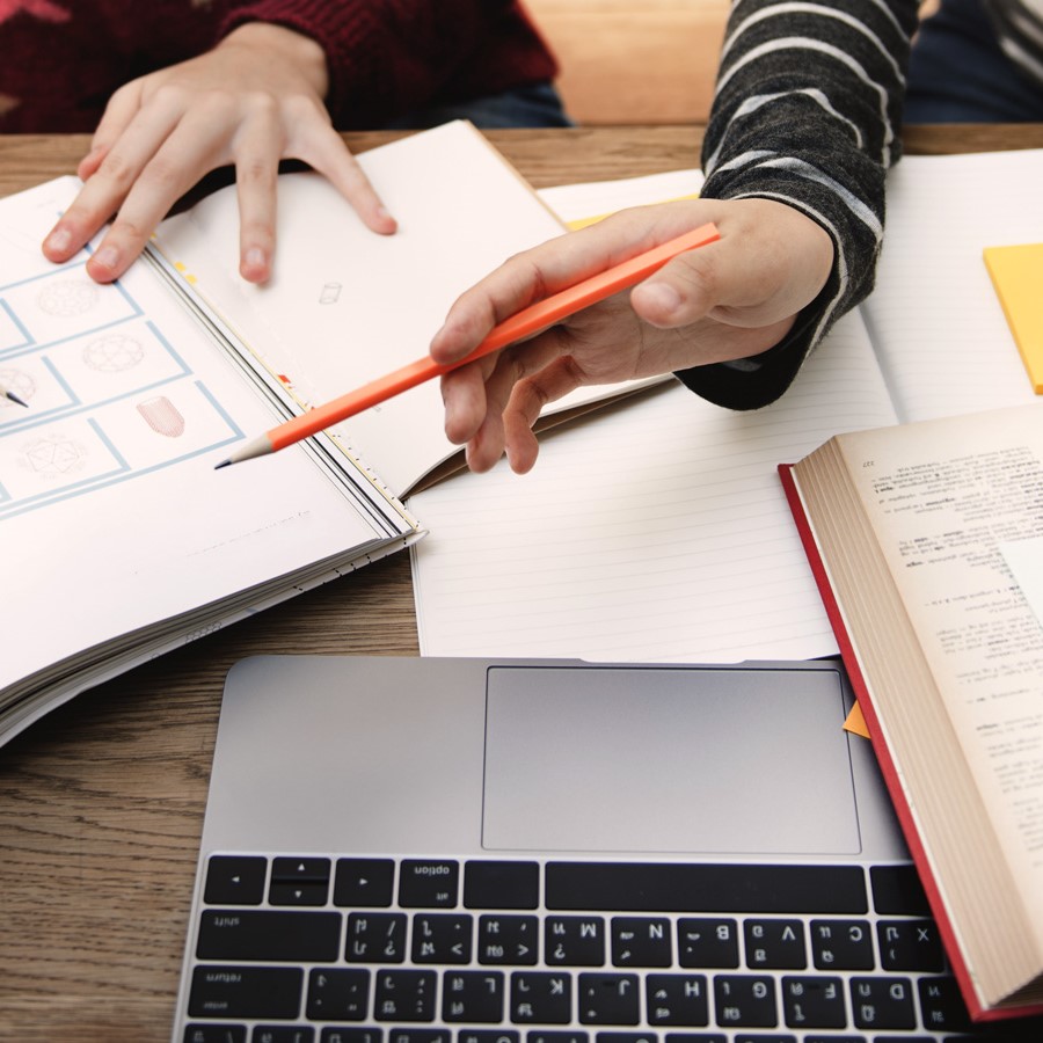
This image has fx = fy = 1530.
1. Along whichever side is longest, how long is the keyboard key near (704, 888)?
About 9.5 centimeters
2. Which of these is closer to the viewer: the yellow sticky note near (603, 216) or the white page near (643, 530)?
The white page
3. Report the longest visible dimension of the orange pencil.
About 16.8 centimeters
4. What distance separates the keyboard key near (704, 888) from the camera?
About 46.1 centimeters
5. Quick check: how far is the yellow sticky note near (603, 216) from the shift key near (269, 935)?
About 31.4 centimeters
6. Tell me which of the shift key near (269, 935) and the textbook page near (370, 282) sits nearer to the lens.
The shift key
